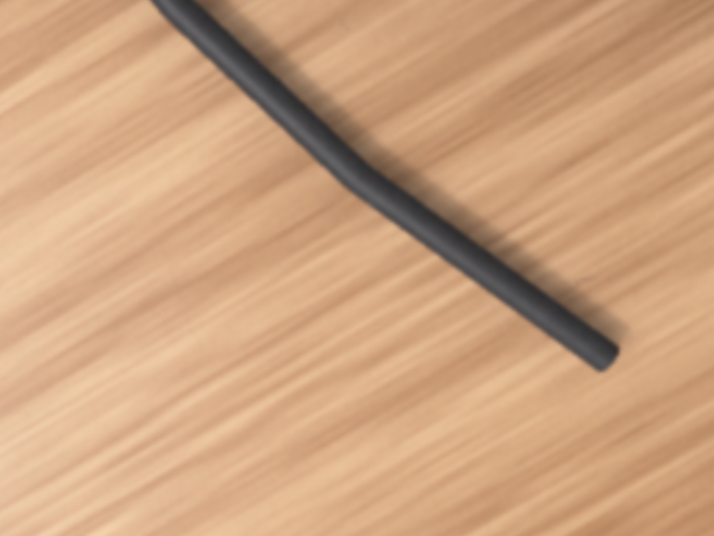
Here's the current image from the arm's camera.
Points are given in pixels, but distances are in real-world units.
Prompt: How much is the distance from pixel 26,517 to pixel 373,204?
Response: Around 2.9 inches.

Prompt: What's the camera depth reading for pixel 45,51?
Response: I'd estimate 9.4 inches.

Prompt: From where this photo was taken, how far away is pixel 159,234?
Response: Somewhere near 9.7 inches.

Prompt: Report the depth value at pixel 26,517.
Response: Depth: 9.9 inches.

Prompt: In this picture, how far from the camera is pixel 637,434?
Response: That's 10.2 inches.

Prompt: Can you tell how far pixel 373,204 is from the camera?
Response: Around 9.6 inches.

Prompt: How far off is pixel 432,12 from whoever took this picture?
Response: About 9.6 inches from the camera.

